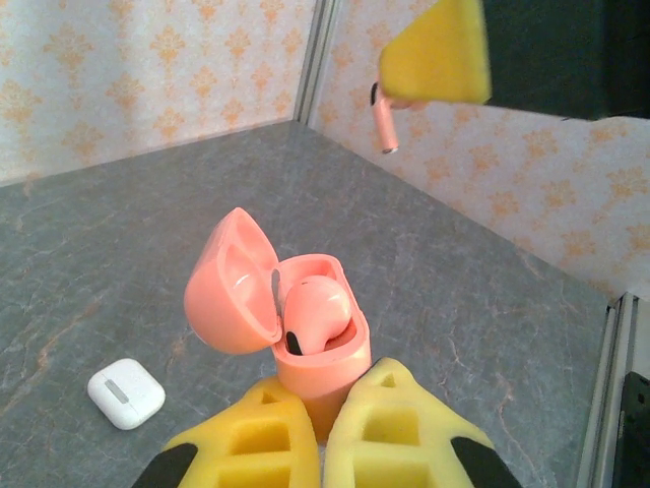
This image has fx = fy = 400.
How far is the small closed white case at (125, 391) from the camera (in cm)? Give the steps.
Physical size ≈ 5.8 cm
Edges: (105, 367), (148, 418)
Apparent size = √((148 - 105)² + (418 - 367)²) = 67 px
Distance = focal length · physical size / apparent size = 400 · 5.8 / 67 = 34.6 cm
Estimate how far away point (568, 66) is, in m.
0.112
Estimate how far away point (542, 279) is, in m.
0.642
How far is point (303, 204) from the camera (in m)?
0.641
